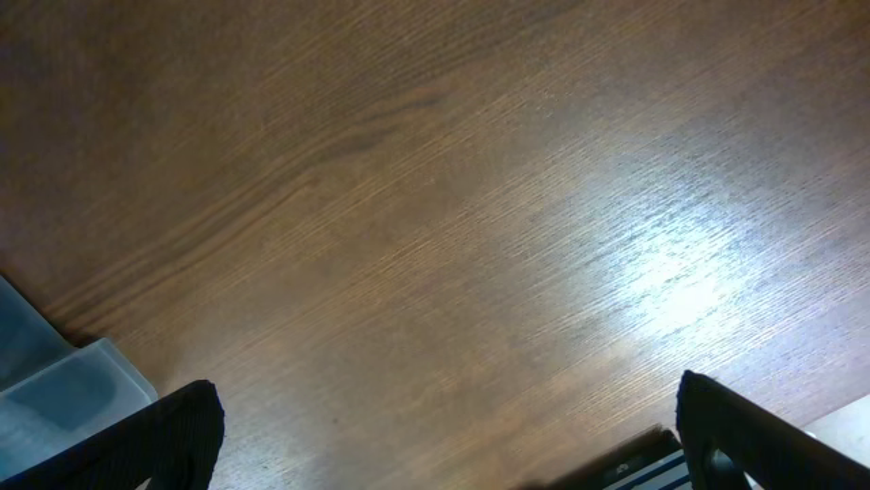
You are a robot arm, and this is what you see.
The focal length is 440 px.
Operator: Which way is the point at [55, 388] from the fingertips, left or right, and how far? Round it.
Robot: 10 inches left
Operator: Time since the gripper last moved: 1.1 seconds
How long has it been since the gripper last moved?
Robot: It has been 1.1 seconds since the gripper last moved.
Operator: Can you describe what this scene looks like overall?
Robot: A brown wood-grain surface fills most of the view, with a bright patch of light reflecting off its right side. Two black gripper fingers reach in from the bottom corners. A pale blue-grey plastic-looking object sits at the left edge, and a dark object with light stripes is partly visible at the bottom right.
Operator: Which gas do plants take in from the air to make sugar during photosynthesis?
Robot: Carbon dioxide
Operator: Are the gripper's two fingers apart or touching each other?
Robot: Apart
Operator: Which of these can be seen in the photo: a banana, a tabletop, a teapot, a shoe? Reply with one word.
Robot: Tabletop
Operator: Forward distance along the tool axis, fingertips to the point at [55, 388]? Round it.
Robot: Roughly 6 inches
